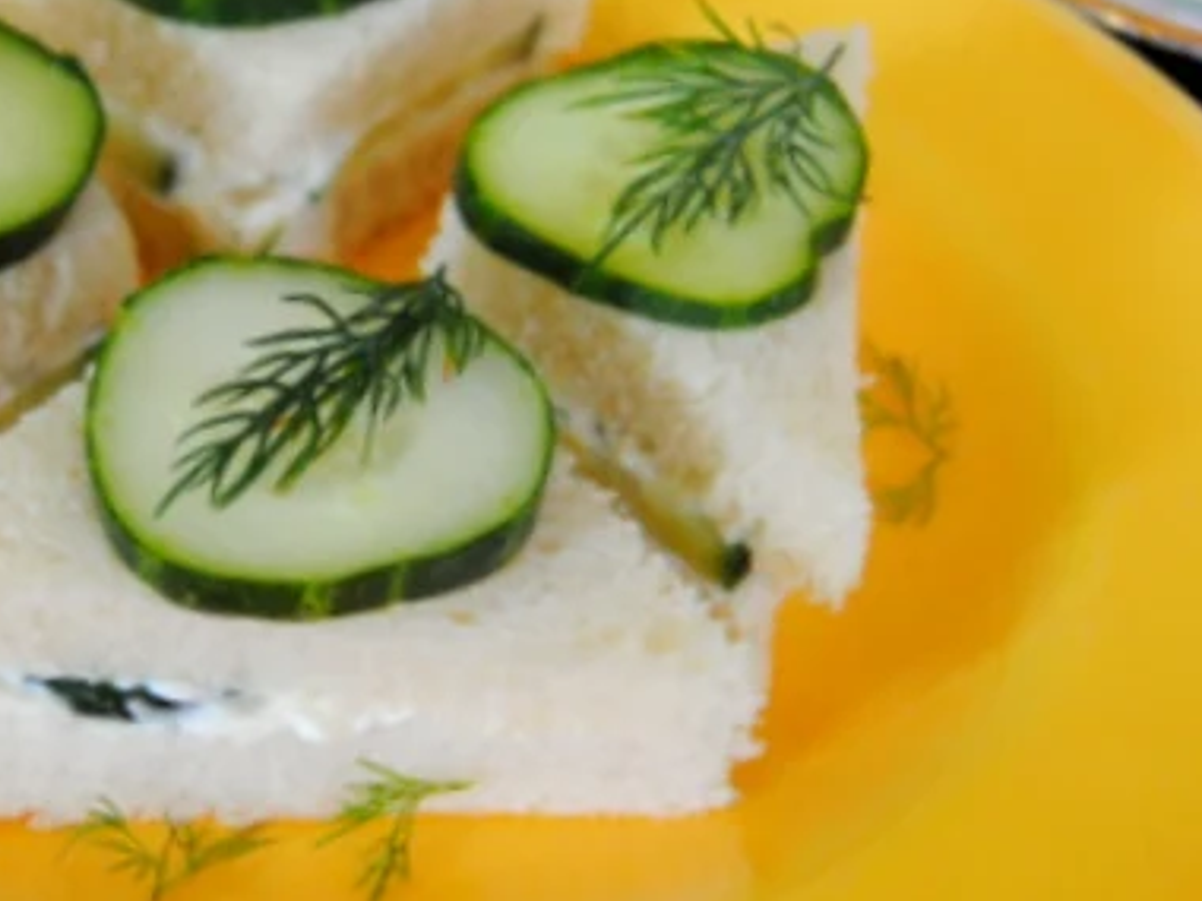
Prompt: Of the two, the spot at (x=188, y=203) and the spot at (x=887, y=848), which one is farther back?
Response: spot at (x=188, y=203)

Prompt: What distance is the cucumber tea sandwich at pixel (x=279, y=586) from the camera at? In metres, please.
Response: 0.297

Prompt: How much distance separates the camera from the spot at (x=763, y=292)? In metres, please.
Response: 0.332

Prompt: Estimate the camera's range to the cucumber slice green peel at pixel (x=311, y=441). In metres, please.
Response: 0.305

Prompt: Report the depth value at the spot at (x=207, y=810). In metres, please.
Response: 0.314

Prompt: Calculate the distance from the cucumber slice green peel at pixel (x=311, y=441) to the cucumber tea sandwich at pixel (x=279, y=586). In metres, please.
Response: 0.016

